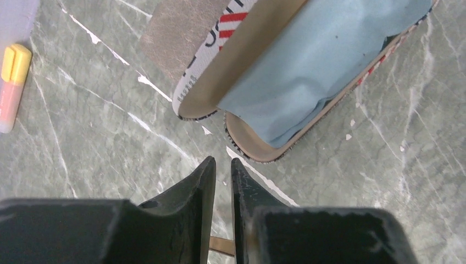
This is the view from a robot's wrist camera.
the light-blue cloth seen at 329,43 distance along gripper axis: 6.9 centimetres
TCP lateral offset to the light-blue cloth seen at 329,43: 7.1 centimetres right
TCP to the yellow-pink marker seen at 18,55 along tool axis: 15.9 centimetres
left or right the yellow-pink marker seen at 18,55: Left
